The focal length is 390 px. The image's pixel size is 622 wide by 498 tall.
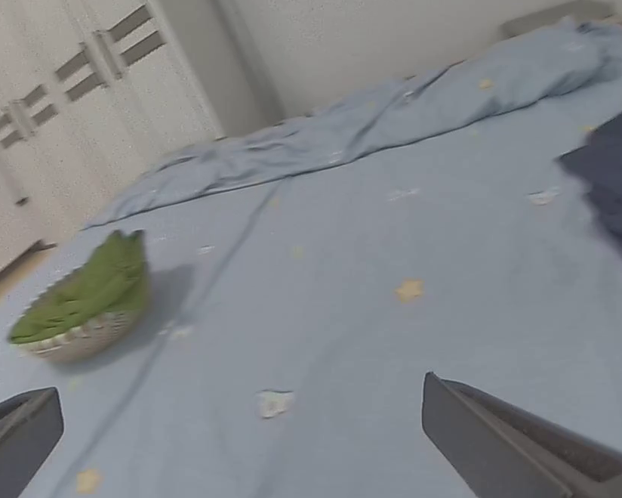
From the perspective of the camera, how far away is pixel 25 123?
1.77 m

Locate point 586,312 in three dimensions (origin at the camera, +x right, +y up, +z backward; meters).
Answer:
(0.263, -0.065, -0.344)

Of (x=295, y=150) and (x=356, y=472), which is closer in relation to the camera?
(x=356, y=472)

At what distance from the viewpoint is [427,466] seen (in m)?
0.29

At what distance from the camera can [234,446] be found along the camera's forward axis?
363 millimetres

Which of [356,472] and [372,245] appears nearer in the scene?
[356,472]

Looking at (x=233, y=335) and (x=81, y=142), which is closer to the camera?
(x=233, y=335)

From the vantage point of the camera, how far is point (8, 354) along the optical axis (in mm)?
665

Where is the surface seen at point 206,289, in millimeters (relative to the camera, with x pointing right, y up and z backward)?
(-172, -70, -638)

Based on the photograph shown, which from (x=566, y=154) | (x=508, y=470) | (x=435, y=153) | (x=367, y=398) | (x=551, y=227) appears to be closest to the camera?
(x=508, y=470)

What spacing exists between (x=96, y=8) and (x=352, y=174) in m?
1.40

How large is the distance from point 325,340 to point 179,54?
4.556 feet

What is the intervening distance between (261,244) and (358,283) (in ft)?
0.80

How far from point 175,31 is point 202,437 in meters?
1.50

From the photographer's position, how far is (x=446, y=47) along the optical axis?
1.62 meters

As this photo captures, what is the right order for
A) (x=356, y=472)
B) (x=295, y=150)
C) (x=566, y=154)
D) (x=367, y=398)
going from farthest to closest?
(x=295, y=150), (x=566, y=154), (x=367, y=398), (x=356, y=472)

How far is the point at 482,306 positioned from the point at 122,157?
5.986 feet

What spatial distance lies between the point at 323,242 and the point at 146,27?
1.31m

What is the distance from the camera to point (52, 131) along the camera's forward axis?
1755 millimetres

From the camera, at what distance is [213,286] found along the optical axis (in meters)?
0.64

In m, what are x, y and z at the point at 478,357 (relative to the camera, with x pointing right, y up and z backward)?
(0.157, -0.101, -0.358)

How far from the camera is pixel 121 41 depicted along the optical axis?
4.547 feet

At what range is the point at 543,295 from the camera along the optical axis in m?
0.38
